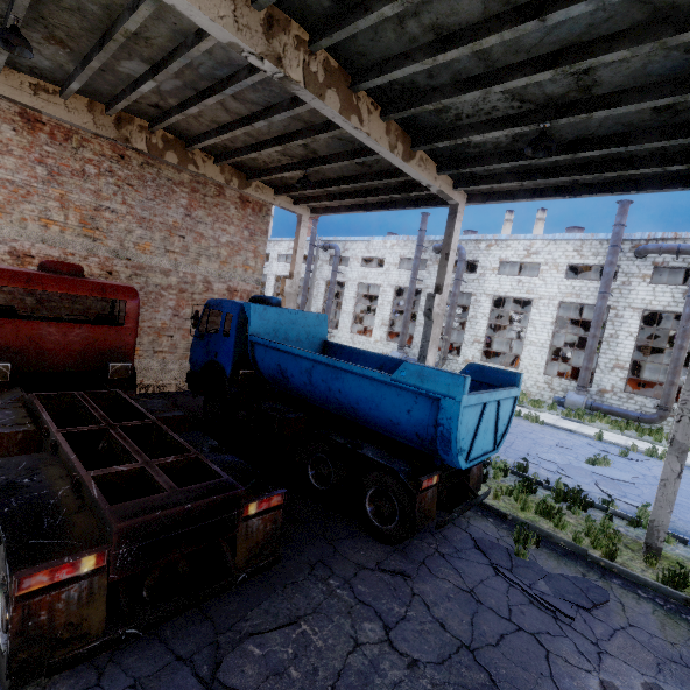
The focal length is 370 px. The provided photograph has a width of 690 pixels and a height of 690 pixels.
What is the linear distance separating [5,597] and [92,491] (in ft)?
3.51

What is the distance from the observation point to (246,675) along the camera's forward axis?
384 centimetres

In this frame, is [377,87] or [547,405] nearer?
[377,87]

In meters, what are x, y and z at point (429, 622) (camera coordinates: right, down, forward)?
(1.14, 3.75, 5.05)

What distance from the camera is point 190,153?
1188 centimetres

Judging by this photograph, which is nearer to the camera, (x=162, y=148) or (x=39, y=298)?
(x=39, y=298)

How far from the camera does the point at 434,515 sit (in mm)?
6570

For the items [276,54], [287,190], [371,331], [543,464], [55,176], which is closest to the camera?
[276,54]

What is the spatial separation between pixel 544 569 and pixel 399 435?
11.3 ft

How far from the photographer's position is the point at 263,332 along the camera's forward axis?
31.8ft

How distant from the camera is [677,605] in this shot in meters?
6.33

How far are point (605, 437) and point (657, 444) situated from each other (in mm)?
2696

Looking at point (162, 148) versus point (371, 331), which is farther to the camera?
point (371, 331)

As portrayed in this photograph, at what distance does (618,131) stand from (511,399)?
5532mm

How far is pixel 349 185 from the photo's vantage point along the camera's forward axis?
469 inches

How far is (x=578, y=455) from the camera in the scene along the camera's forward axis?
1425 cm

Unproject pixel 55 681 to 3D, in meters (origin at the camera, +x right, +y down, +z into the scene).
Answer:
(-2.80, 3.24, 3.56)

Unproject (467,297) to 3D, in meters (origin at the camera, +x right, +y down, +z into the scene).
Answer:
(15.76, -6.11, 48.13)

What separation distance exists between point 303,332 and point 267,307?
4.70 feet

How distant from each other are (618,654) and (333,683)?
3.99 metres

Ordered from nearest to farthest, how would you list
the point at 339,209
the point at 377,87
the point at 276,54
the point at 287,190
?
the point at 276,54
the point at 377,87
the point at 287,190
the point at 339,209

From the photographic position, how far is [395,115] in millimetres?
7716

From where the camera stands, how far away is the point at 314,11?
230 inches
